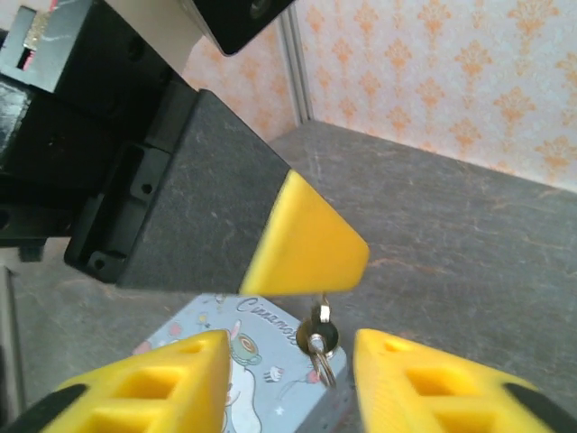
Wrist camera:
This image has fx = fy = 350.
Between the point at <153, 105> and the point at <34, 413>, the more distant from the lens is the point at <153, 105>.
The key @ <320, 336> sits 11.2 cm from the camera.
Ranking the point at <481, 331> and the point at <378, 366> by depth, the farther comes out as the point at <481, 331>.
The image puts the point at <90, 346> at a depth of 45.2 cm.
The distance between the lens and the point at <398, 299> is 41.5 cm.
